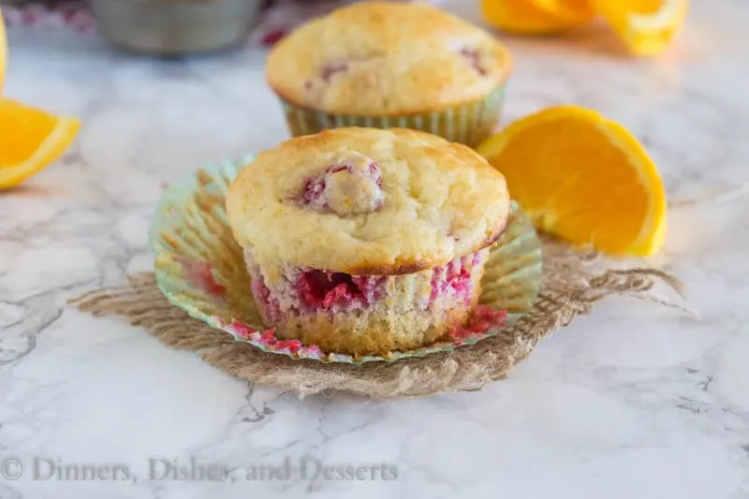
Is the burlap cloth or the teal paper muffin liner at x=225, y=274 the larger object?
burlap cloth

Find the true width of the muffin at x=367, y=237. Use cm.
6.6

what is distance between the burlap cloth at x=399, y=375 and the muffin at x=367, y=237
Use cm.
3.4

Seen from the camera, which is farther off, the muffin at x=367, y=237 or the orange slice at x=583, y=179?
orange slice

Quick one: depth of the burlap cloth (cm)?
34.7

